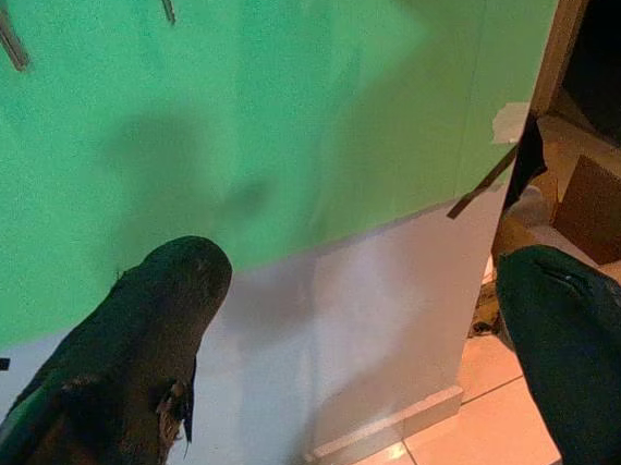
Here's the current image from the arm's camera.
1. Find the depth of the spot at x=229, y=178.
36.5 centimetres, roughly.
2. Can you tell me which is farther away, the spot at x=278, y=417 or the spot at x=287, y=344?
I'd go with the spot at x=278, y=417.
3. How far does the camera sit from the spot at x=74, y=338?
Roughly 6.7 centimetres from the viewpoint.
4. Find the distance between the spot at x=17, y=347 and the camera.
It's 38.5 centimetres away.
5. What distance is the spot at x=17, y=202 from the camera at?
It's 31.0 centimetres away.
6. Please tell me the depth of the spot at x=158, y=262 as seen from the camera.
The depth is 8.7 centimetres.
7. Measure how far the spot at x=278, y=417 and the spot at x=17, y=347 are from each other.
Just about 38.8 centimetres.
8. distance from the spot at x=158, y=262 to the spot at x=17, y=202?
It comes to 28.3 centimetres.
